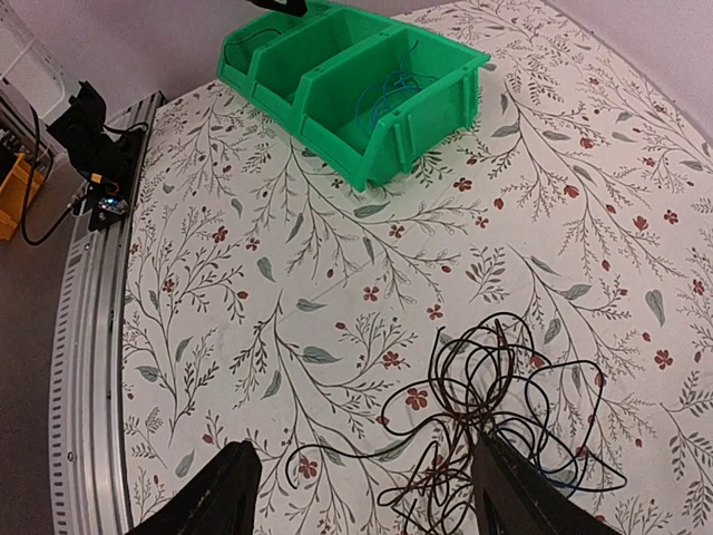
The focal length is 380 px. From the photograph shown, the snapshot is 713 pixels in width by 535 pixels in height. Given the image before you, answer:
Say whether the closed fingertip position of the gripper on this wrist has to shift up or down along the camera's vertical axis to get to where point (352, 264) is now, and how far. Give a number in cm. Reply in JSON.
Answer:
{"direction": "up", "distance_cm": 5.3}

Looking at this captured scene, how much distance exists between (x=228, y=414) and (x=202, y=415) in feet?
0.090

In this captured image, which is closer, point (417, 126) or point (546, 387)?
point (546, 387)

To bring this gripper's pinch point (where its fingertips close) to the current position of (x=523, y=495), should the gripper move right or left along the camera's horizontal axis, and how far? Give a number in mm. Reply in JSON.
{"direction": "right", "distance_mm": 33}

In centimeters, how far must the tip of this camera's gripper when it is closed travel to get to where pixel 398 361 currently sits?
18.8

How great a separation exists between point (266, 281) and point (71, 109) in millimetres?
347

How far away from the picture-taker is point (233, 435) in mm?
276

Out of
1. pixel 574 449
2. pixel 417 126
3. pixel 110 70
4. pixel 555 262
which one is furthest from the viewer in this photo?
pixel 110 70

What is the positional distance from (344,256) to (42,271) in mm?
482

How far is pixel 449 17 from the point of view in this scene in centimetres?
51.0

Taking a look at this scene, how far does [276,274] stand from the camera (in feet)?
1.117

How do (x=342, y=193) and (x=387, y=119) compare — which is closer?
(x=387, y=119)

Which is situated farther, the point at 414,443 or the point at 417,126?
the point at 417,126

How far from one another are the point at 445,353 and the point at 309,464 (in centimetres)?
13.1

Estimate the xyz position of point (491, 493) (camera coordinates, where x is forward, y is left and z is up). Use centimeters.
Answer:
(8.1, -3.4, -5.8)

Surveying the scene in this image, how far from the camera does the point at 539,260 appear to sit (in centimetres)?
29.0

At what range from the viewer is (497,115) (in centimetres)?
37.9

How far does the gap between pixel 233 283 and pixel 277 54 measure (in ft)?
0.970

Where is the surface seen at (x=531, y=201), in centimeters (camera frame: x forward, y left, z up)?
(31.9, -15.8, 5.8)

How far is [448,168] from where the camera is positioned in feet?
1.169

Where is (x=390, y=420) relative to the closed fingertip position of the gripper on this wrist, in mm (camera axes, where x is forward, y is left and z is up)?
(165, -22, -60)

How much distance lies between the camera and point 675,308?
9.39 inches

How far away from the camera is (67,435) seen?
0.302 m

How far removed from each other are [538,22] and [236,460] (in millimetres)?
652

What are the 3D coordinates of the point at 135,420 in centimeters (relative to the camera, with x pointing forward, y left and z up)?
(29.8, 21.2, -14.8)

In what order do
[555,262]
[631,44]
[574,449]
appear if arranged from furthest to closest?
[631,44] > [555,262] > [574,449]

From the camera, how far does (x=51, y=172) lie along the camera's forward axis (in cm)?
58.9
